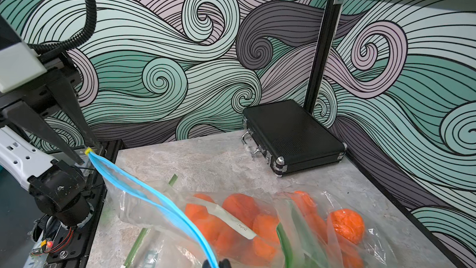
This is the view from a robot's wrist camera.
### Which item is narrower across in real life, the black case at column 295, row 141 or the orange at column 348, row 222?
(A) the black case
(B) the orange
(B)

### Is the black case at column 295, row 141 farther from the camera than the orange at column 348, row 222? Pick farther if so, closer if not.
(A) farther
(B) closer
(A)

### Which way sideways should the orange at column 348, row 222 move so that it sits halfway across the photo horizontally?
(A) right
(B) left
(B)

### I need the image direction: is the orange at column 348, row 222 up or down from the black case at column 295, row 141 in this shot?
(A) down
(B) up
(A)

